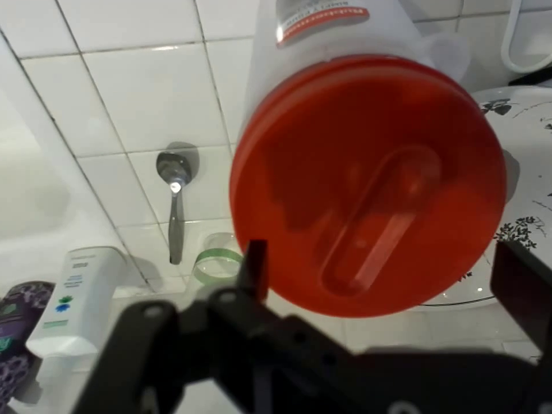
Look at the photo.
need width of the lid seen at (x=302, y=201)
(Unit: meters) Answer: Around 0.11 m, I'd say.
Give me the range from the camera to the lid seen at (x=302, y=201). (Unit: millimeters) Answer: Somewhere near 170 mm.
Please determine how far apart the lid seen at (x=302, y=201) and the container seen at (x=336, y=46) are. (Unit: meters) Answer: About 0.07 m.
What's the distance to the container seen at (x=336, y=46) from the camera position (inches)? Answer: Estimated at 7 in.
